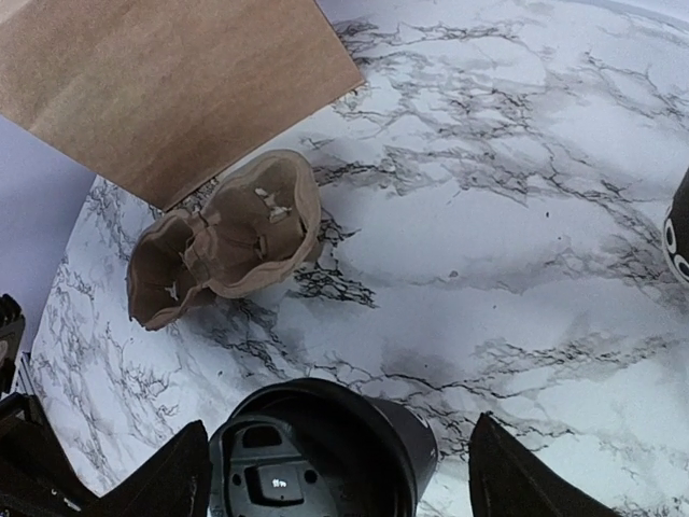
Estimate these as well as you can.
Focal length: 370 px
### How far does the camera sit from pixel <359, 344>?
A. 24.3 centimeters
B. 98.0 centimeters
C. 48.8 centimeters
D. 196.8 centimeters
A

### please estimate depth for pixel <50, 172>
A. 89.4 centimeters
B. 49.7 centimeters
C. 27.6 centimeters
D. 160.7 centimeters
B

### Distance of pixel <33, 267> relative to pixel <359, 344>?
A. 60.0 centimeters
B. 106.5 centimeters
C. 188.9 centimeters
A

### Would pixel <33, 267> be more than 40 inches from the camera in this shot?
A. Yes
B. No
B

